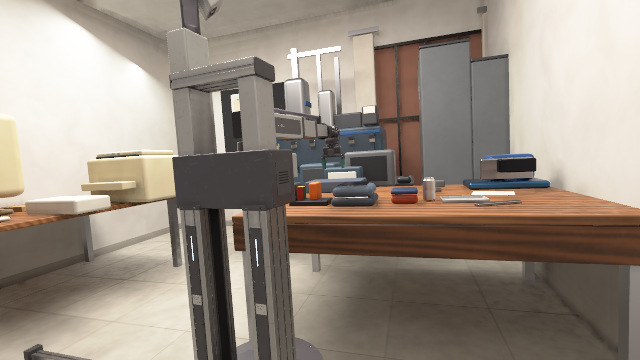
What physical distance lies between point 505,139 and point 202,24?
4136 millimetres

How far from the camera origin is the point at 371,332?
172.5 cm

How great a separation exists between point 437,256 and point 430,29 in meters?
3.50

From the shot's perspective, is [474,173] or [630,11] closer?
[630,11]

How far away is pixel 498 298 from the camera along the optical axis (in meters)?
2.02

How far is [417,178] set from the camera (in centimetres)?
406.7

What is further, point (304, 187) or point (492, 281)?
point (492, 281)

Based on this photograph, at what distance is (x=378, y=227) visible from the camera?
1356 mm

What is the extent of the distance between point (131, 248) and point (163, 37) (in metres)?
3.16

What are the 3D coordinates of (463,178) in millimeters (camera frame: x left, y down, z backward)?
(-1442, -15, -3024)

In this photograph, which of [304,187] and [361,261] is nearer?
[304,187]

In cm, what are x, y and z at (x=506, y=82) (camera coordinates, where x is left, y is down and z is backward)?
(-176.2, -92.1, -284.3)

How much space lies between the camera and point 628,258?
1101 mm

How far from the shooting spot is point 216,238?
1008 millimetres

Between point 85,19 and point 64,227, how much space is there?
2.44m

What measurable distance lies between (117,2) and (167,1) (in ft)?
1.89

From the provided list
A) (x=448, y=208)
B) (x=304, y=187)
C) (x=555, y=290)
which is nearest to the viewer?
(x=448, y=208)

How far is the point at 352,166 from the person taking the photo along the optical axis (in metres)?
2.68

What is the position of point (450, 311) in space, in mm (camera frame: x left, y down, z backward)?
(-823, 829, -1897)

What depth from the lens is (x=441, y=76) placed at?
3000 mm

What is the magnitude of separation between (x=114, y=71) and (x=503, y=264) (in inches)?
194.08

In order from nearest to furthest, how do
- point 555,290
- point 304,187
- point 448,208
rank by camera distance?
point 448,208 < point 304,187 < point 555,290

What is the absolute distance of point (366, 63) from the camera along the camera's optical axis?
12.907ft
